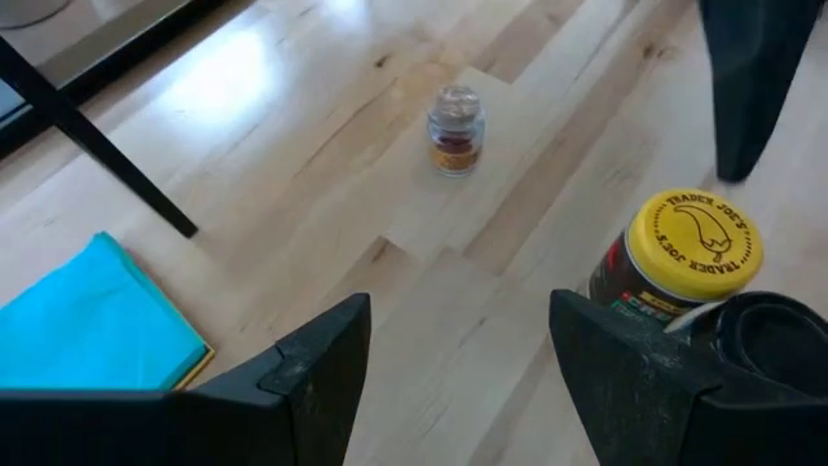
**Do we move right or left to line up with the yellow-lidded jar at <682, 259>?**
right

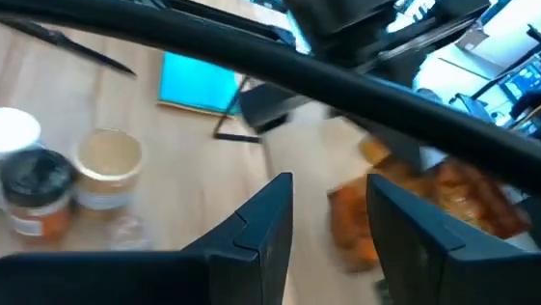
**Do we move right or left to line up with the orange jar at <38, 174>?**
left

